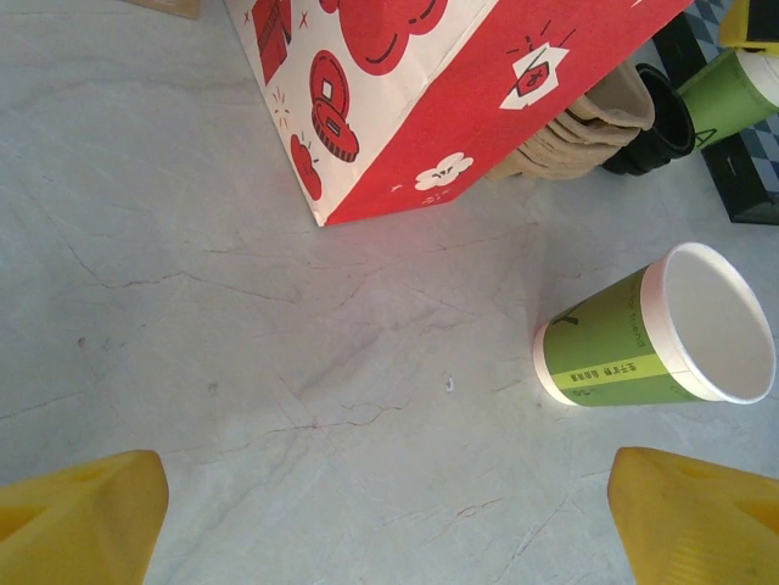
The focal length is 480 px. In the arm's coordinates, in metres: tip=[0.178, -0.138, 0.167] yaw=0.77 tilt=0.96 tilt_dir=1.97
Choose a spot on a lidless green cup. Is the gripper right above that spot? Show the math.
Lidless green cup: pixel (674, 334)
Spot straight below the gripper: (231, 492)
Offset right in the picture ~ 0.176 m
Offset up in the picture ~ 0.066 m
Picture right, in the arm's axes = (cos(yaw), sin(yaw)) = (cos(0.77), sin(0.77)) = (0.718, 0.696)
Picture up, in the arm's axes = (-sin(yaw), cos(yaw)) = (-0.696, 0.718)
Move = offset right * picture right + offset up * picture up = 0.176 * (0.718, 0.696) + 0.066 * (-0.696, 0.718) = (0.080, 0.170) m
New position = tip + move = (0.178, -0.138) + (0.080, 0.170) = (0.258, 0.032) m
Length of the move = sqrt(0.080**2 + 0.170**2) = 0.188 m
Lined up (within 0.02 m)? 0.188 >= 0.02, so no
